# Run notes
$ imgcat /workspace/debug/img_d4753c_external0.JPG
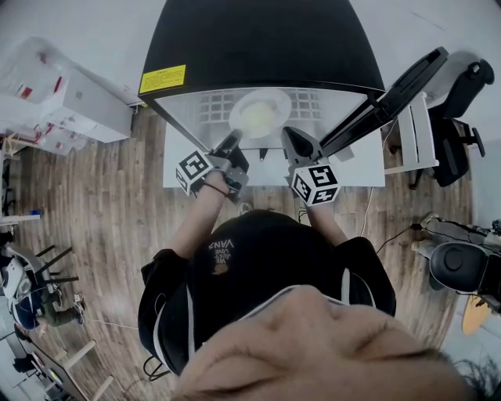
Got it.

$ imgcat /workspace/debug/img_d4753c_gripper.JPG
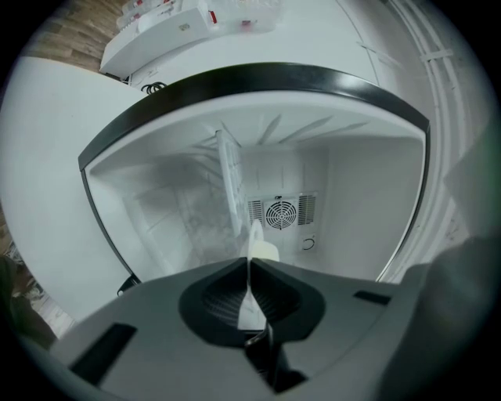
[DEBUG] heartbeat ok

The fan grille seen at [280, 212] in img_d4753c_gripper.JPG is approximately 8.3 centimeters in width.
